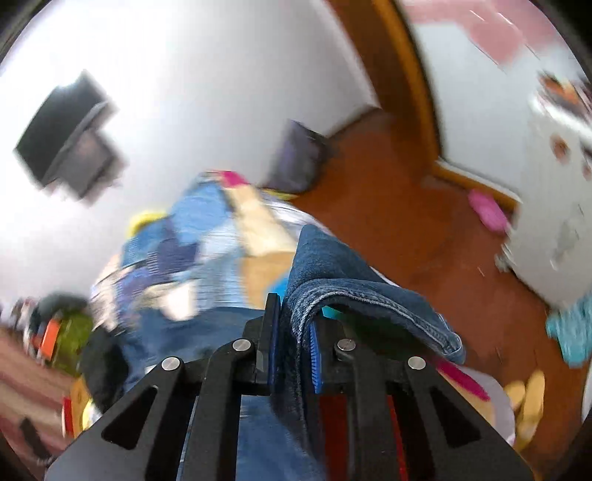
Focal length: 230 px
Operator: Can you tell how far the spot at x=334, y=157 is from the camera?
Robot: roughly 1.541 metres
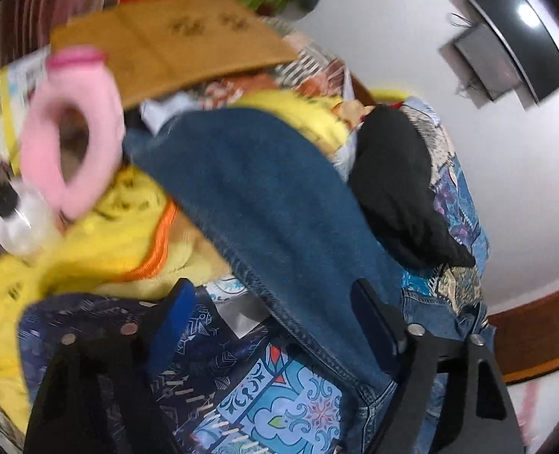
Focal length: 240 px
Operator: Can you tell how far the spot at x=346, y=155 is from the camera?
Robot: roughly 0.252 metres
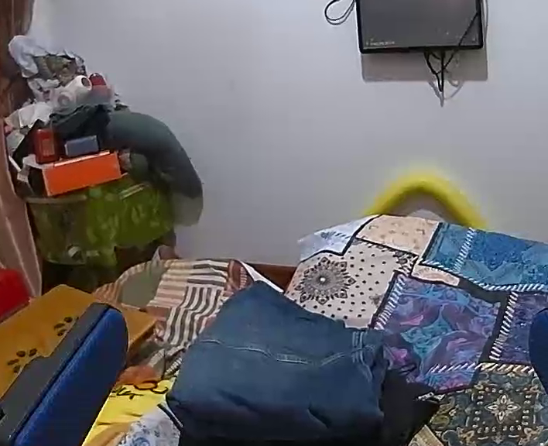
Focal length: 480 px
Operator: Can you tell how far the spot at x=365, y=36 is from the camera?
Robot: roughly 1.362 metres
